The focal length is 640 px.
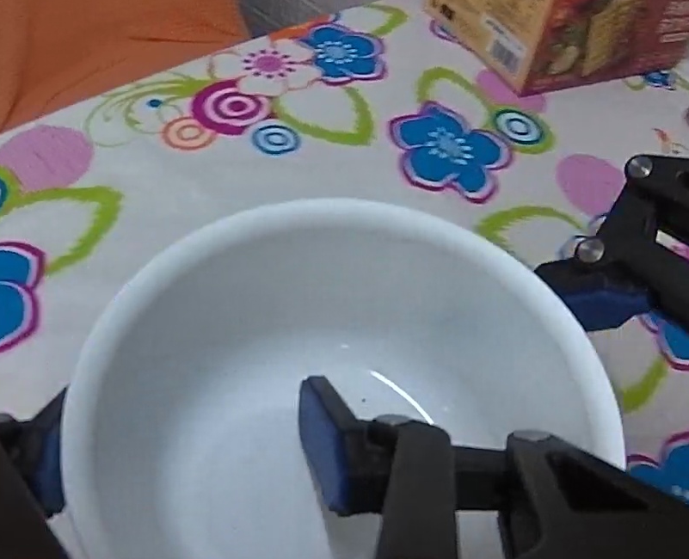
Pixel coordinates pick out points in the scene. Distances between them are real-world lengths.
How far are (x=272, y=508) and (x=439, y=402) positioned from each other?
5.2 cm

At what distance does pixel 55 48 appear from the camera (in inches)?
28.15

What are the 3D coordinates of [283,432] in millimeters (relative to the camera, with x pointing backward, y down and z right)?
(-161, 39, -15)

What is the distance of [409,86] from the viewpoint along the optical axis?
42.8 cm

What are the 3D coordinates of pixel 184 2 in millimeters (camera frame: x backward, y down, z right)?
(-802, -382, -211)

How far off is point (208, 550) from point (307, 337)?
61mm

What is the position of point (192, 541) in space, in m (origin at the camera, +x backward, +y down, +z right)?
(-0.133, 0.060, -0.032)

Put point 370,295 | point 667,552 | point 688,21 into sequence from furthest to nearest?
point 688,21
point 370,295
point 667,552

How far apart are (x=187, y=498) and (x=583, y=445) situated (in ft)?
0.29

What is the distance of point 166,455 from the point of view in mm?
138

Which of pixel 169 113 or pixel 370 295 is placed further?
pixel 169 113

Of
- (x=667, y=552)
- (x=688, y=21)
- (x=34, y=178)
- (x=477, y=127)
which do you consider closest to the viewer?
(x=667, y=552)

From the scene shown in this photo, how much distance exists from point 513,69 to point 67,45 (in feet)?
1.89

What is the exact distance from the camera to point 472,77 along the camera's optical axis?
17.71 inches

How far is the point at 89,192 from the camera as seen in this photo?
12.59 inches

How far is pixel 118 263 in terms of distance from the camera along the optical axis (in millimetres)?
296

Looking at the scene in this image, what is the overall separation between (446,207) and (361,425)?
253 mm

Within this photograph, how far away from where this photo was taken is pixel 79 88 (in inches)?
29.10

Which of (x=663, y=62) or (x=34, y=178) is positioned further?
(x=663, y=62)

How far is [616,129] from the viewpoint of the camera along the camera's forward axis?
17.54 inches

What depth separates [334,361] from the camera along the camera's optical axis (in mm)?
171

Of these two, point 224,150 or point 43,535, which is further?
point 224,150

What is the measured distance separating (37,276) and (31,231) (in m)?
0.03
